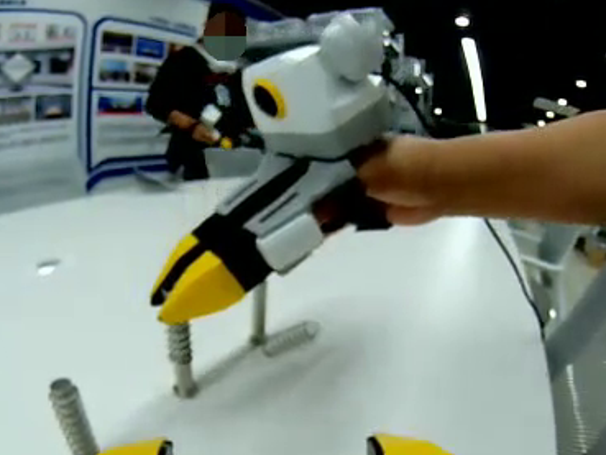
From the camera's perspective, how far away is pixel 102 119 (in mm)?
1960

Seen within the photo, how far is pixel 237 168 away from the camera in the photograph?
63.68 inches

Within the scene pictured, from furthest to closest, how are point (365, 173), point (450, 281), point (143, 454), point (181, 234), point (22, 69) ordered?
1. point (22, 69)
2. point (181, 234)
3. point (450, 281)
4. point (365, 173)
5. point (143, 454)

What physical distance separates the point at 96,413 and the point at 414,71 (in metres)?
3.758

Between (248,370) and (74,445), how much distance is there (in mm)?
139

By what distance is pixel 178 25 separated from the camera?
7.525ft

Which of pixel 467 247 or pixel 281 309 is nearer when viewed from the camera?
pixel 281 309

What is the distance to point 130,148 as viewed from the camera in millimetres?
2195

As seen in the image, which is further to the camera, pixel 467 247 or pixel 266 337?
pixel 467 247

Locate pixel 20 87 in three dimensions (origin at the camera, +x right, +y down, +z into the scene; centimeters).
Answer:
(-156.6, -89.5, 140.8)

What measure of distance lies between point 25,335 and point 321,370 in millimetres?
263

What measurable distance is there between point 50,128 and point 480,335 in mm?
2269

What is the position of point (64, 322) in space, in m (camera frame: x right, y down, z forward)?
(-0.221, 0.083, 0.261)

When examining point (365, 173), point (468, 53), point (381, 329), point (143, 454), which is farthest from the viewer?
point (468, 53)

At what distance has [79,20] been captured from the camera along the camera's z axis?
160.6 cm

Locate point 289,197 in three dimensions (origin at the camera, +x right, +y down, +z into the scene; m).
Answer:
(-0.007, -0.016, 0.188)

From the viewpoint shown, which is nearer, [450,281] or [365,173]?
[365,173]

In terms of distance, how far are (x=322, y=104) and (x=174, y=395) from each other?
0.200 metres

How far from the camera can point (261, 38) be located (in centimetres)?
264.9

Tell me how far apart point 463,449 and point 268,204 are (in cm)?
20.0

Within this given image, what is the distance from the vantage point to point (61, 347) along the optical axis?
22.5 centimetres

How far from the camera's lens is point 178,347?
0.189 m

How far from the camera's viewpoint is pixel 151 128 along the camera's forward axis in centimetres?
231.8
